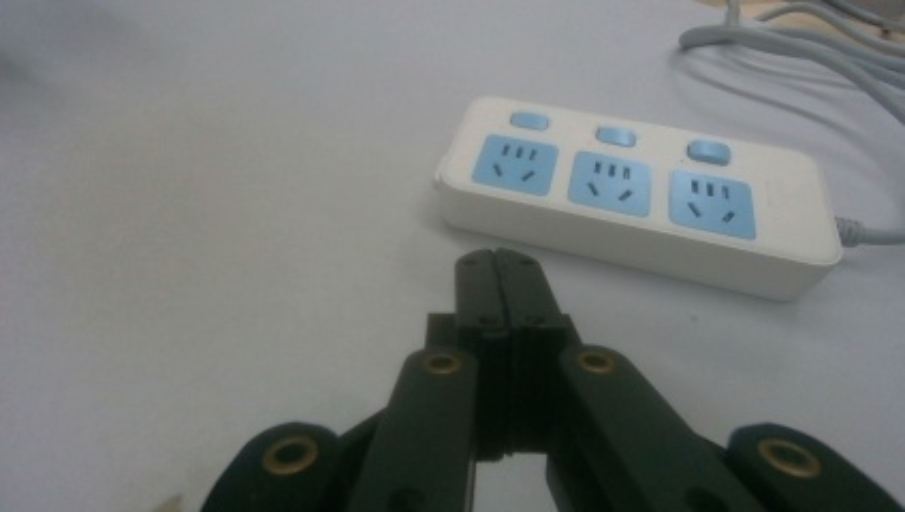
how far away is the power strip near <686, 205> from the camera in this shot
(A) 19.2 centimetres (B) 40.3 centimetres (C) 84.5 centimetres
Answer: A
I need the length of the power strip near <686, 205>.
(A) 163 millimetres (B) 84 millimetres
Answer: A
